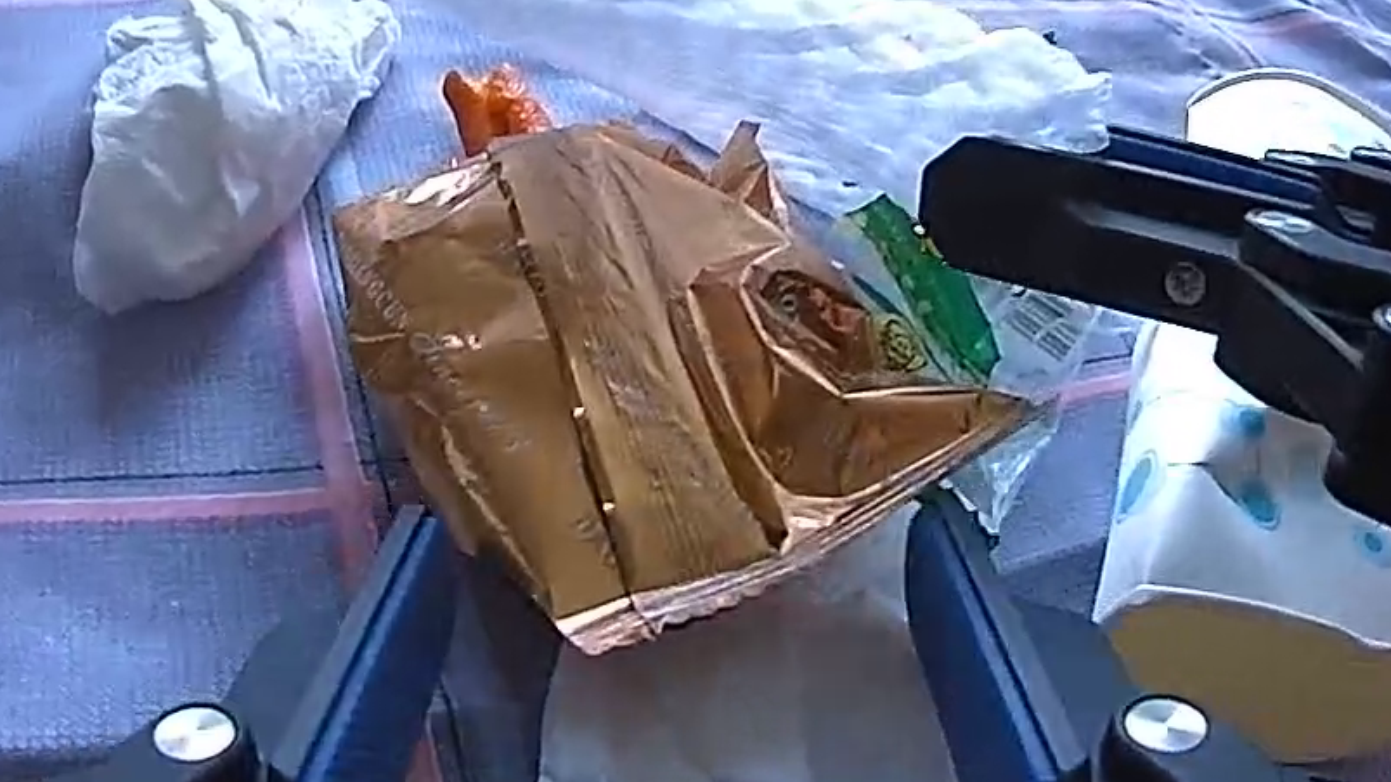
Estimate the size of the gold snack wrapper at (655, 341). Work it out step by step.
Physical size ≈ 6.3 cm
Opposite edges: (414, 470), (820, 255)
Size in the image = √((820 - 414)² + (470 - 255)²) = 459 px
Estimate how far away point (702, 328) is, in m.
0.131
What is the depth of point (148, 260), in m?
0.161
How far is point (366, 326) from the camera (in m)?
0.151
